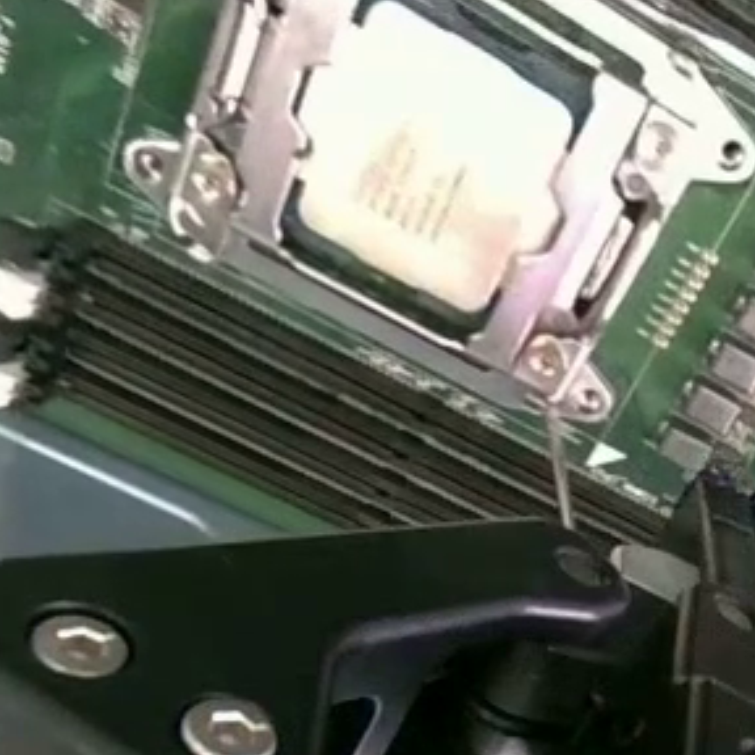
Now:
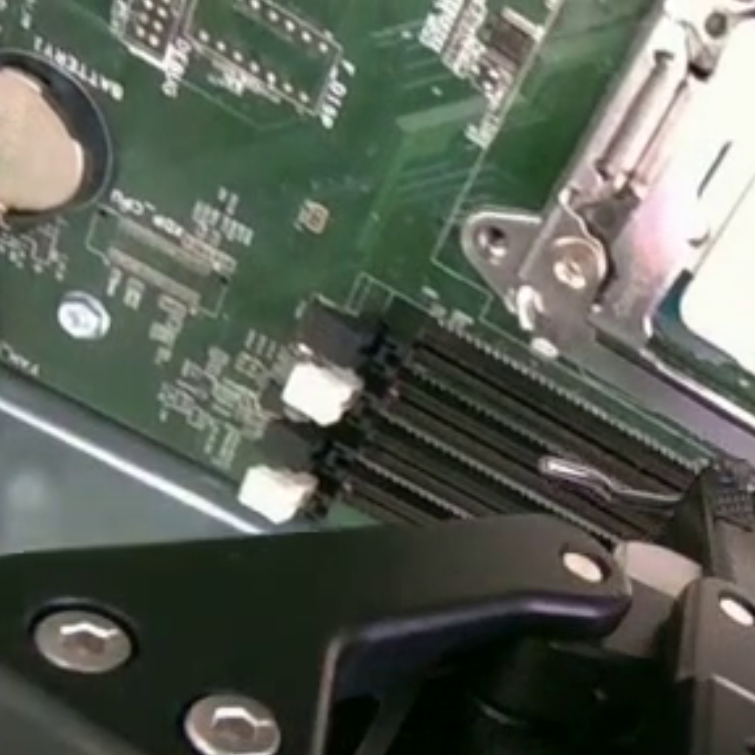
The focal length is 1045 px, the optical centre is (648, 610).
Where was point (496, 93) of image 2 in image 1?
[130, 39]
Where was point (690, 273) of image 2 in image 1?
[302, 181]
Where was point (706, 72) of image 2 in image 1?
[280, 10]
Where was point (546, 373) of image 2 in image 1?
[214, 277]
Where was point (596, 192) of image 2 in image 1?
[214, 116]
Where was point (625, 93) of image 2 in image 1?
[223, 32]
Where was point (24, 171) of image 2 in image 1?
out of view
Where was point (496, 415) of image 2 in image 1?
[180, 316]
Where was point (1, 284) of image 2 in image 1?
out of view
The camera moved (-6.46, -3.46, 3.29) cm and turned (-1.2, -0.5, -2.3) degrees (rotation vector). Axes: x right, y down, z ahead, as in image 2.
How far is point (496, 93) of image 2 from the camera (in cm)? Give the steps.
Match in image 1: (130, 39)
Lens distortion: too large to triangulate
Depth by eye: about 14.8 cm
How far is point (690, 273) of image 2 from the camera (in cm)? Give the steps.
Match in image 1: (302, 181)
Lens distortion: small
With the camera's turn undone = (302, 181) rotated by (1.2, 0.5, 2.3) degrees = (327, 143)
Shift in x = 327 - 690 = -363 px
Pixels from centre = 327 - 648 = -321 px
Depth = (focal length * move right - pixels from centre * move ahead) / shift = (1045 * (-6.46) - (-321) * 3.29) / (-363) = (-6750.7 - (-1056.09)) / (-363) = -5694.61 / (-363) = 15.7 cm
